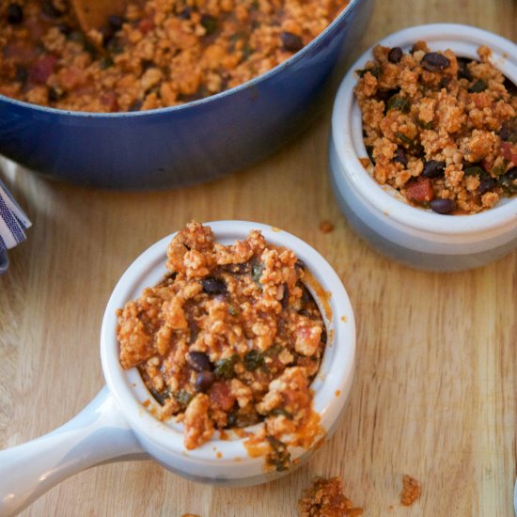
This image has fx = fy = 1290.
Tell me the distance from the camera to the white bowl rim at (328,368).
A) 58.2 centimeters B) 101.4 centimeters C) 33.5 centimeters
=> A)
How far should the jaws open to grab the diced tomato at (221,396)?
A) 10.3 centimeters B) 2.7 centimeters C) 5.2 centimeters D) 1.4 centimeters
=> D)
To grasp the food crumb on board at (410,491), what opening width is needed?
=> 0.9 centimeters
